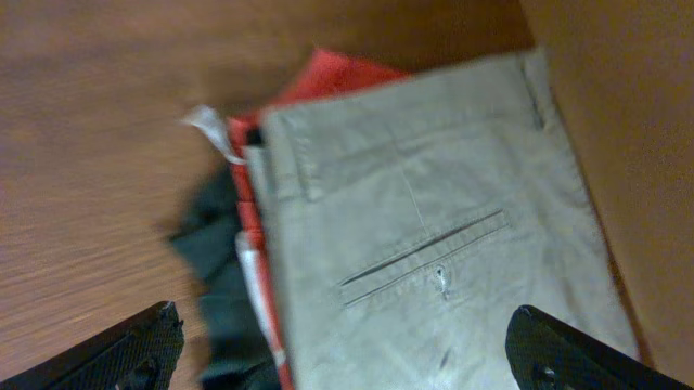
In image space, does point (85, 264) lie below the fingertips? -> no
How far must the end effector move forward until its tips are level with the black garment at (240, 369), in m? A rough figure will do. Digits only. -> 0.08
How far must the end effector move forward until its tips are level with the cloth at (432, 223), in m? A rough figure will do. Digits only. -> 0.13
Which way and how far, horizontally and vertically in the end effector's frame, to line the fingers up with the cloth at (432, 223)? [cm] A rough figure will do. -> right: 6 and down: 4
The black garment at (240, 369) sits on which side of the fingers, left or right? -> left
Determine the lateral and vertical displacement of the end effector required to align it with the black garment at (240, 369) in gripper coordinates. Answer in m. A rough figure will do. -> left: 0.06 and down: 0.11
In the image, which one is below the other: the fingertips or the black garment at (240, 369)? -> the black garment at (240, 369)
